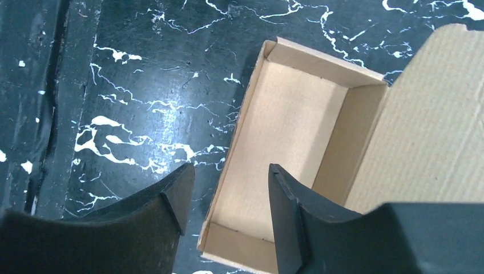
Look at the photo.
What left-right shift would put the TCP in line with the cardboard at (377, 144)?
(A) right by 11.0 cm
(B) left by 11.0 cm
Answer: A
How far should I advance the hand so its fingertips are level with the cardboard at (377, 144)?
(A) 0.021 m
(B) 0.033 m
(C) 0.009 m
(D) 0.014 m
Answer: B
